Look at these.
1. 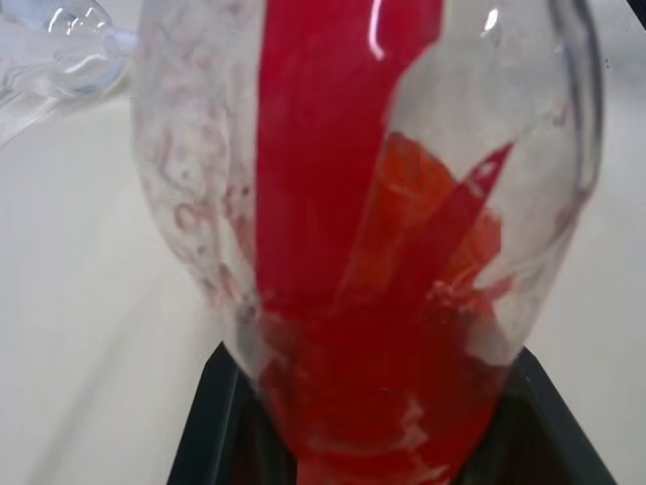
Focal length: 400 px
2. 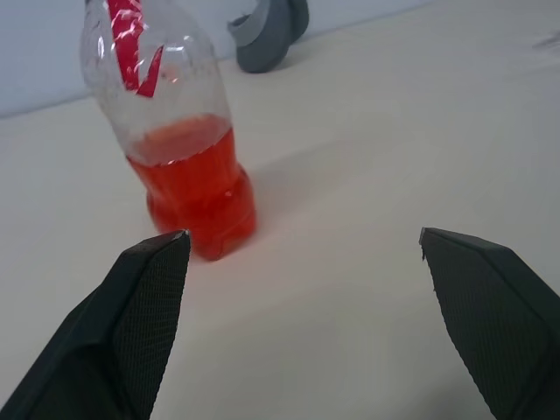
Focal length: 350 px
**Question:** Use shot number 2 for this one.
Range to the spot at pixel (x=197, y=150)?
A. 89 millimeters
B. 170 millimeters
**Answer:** B.

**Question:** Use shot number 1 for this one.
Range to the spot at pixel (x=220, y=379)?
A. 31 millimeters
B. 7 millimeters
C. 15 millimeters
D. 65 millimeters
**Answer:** D.

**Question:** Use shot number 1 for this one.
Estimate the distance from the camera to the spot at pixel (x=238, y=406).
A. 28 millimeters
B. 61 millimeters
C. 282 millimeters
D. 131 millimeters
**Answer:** B.

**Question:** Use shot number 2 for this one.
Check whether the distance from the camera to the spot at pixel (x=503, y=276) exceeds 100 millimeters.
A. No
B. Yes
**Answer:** A.

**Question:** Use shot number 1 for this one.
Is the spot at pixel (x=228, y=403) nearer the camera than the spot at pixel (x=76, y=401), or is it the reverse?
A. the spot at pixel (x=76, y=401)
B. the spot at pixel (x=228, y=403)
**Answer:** B.

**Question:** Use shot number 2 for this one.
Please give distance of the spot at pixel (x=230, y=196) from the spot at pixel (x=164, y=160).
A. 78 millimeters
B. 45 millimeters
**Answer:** B.

